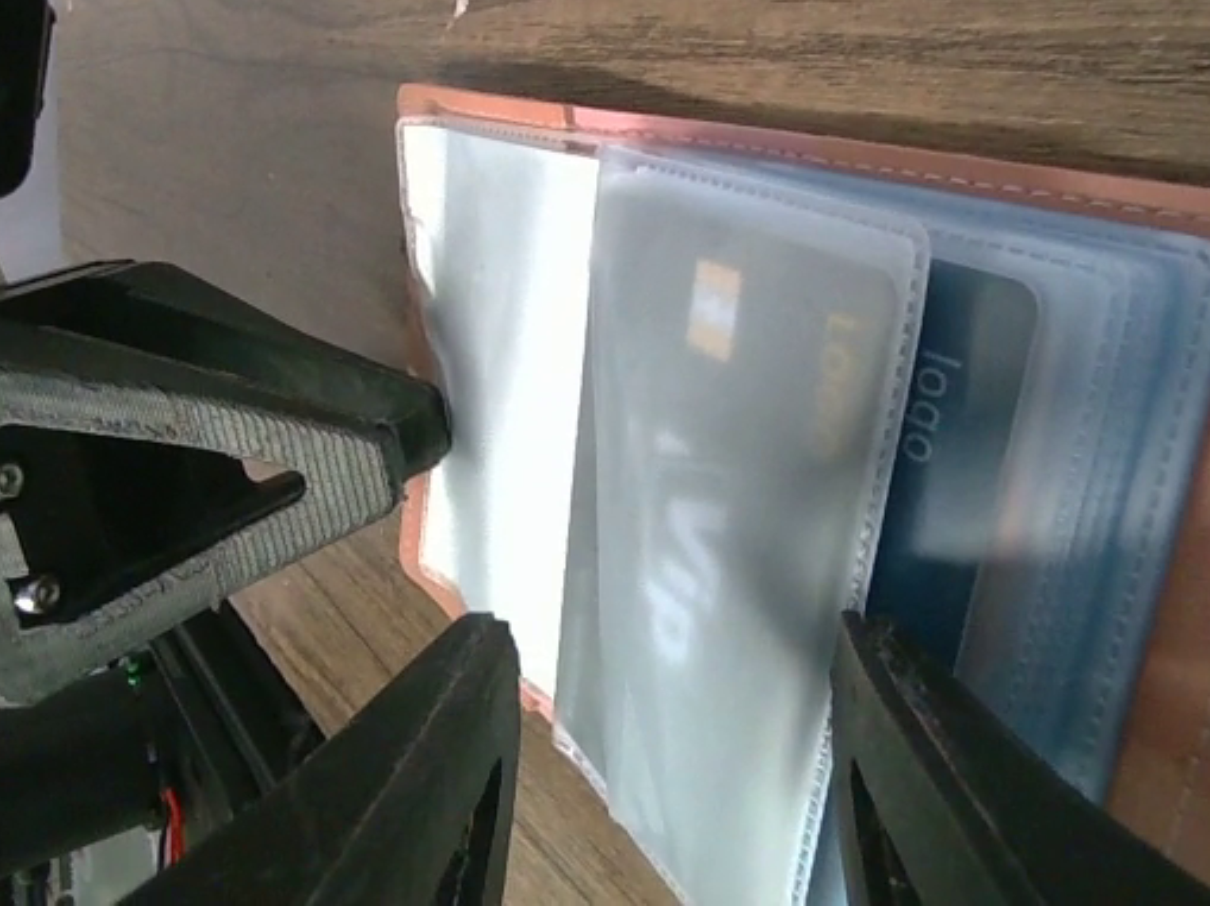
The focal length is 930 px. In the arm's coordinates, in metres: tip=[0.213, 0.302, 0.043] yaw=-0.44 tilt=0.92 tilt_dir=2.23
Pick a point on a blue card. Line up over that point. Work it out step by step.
Blue card: at (963, 455)
Where the gripper would land: (778, 633)
Gap right in the picture ≈ 0.021 m
Gap up in the picture ≈ 0.023 m
Picture right, in the arm's axes = (cos(yaw), sin(yaw)) = (cos(-0.44), sin(-0.44)) = (0.905, -0.426)
Picture up, in the arm's axes = (-sin(yaw), cos(yaw)) = (0.426, 0.905)
Move = gap right · picture right + gap up · picture up = 0.021 · (0.905, -0.426) + 0.023 · (0.426, 0.905) = (0.029, 0.012) m
Goal = tip + move = (0.213, 0.302) + (0.029, 0.012) = (0.242, 0.314) m
Distance to move = √(0.029² + 0.012²) = 0.031 m
Already lined up (within 0.02 m)? 0.031 ≥ 0.02, so no
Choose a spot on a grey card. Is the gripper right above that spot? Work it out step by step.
Grey card: at (738, 479)
Where the gripper would land: (778, 633)
Gap right in the picture ≈ -0.006 m
Gap up in the picture ≈ 0.017 m
Picture right, in the arm's axes = (cos(yaw), sin(yaw)) = (cos(-0.44), sin(-0.44)) = (0.905, -0.426)
Picture up, in the arm's axes = (-sin(yaw), cos(yaw)) = (0.426, 0.905)
Move = gap right · picture right + gap up · picture up = -0.006 · (0.905, -0.426) + 0.017 · (0.426, 0.905) = (0.002, 0.018) m
Goal = tip + move = (0.213, 0.302) + (0.002, 0.018) = (0.215, 0.320) m
Distance to move = √(0.002² + 0.018²) = 0.018 m
Lined up (within 0.02 m)? 0.018 < 0.02, so yes
